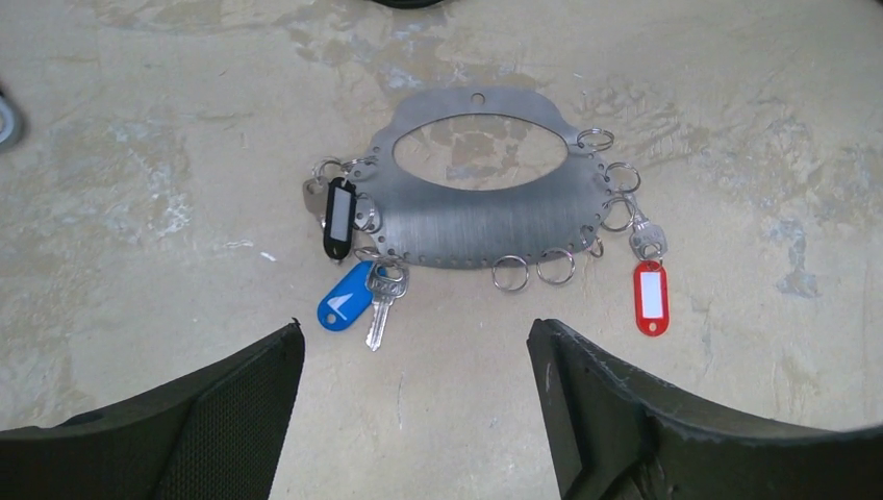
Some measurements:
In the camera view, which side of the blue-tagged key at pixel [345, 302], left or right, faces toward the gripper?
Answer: right
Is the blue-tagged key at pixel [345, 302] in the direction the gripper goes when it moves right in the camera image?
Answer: no
